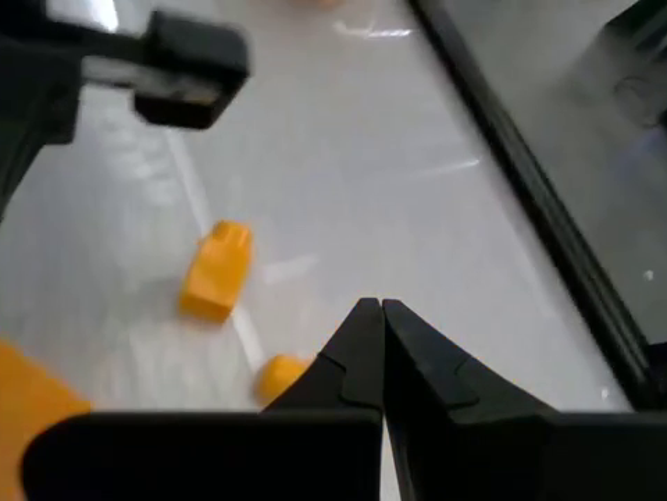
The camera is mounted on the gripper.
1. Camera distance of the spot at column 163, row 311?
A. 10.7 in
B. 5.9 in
A. 10.7 in
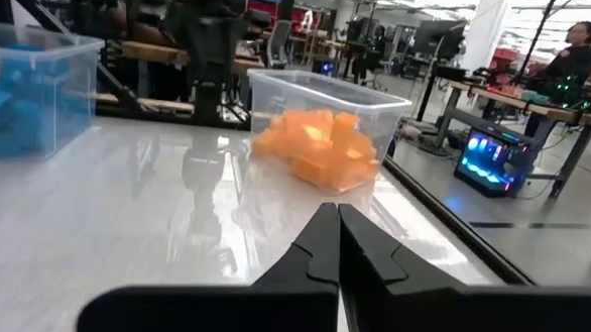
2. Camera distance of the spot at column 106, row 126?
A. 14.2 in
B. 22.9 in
B. 22.9 in
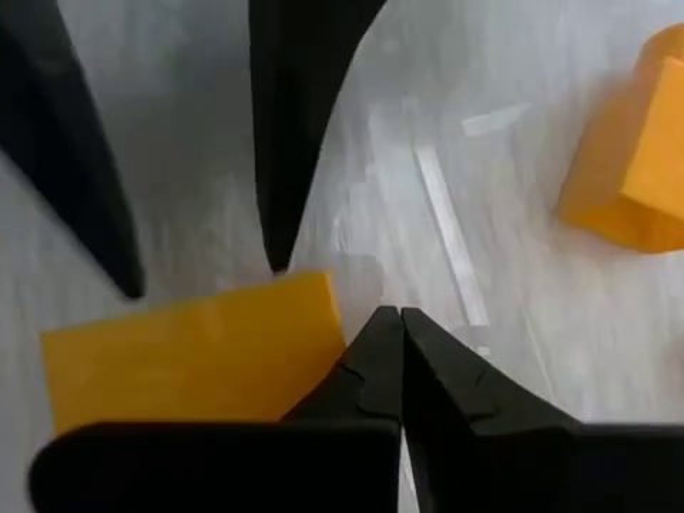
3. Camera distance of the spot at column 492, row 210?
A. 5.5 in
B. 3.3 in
A. 5.5 in
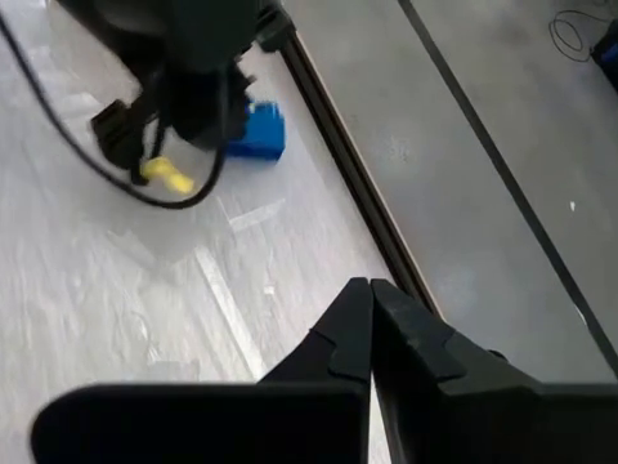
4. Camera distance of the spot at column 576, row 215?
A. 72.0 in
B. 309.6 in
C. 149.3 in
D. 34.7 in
A. 72.0 in
